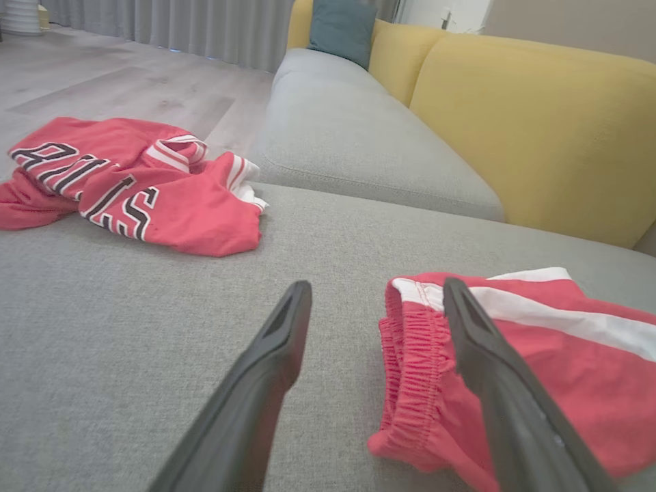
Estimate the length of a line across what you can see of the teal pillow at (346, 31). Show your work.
Physical span ~ 44.1 cm
Edge pixels: (311, 26), (371, 35)
Span in the image = sqrt((371 - 311)**2 + (35 - 26)**2) = 61 px
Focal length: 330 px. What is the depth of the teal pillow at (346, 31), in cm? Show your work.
Depth = focal length * physical span / span in the image = 330 * 44.1 / 61 = 238.6 cm
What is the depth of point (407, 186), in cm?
65.9
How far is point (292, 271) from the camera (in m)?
0.287
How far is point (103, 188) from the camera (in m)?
0.265
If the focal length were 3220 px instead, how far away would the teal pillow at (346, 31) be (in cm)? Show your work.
Depth = focal length * physical span / span in the image = 3220 * 44.1 / 61 = 2327.9 cm
